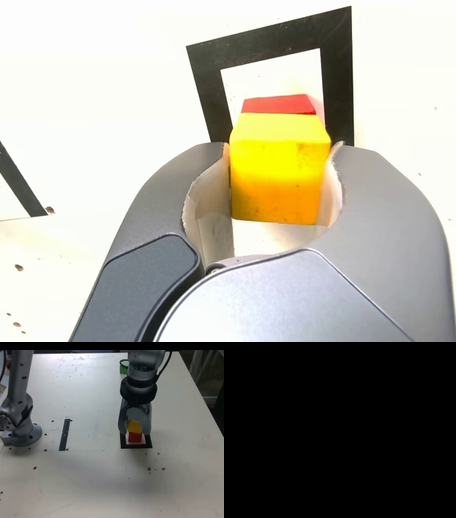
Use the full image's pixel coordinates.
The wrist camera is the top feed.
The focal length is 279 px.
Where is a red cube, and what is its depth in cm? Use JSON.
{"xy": [279, 104], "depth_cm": 16.0}
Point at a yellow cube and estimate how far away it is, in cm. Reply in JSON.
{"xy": [278, 167], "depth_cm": 10.5}
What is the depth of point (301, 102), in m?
0.158
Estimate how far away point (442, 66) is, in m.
0.160
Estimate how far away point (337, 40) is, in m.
0.161
